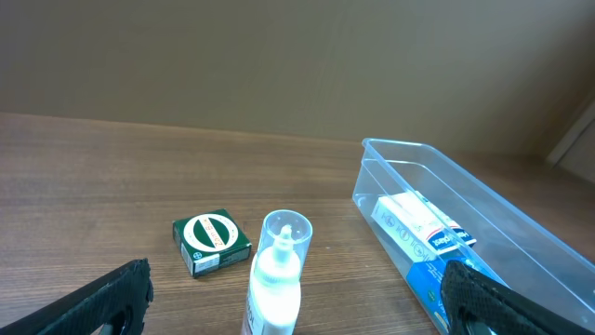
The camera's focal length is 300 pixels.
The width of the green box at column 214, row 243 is 6 centimeters.
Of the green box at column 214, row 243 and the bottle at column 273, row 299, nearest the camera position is the bottle.
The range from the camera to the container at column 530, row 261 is 32 centimeters.
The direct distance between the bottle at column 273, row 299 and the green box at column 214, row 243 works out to 15 centimeters.
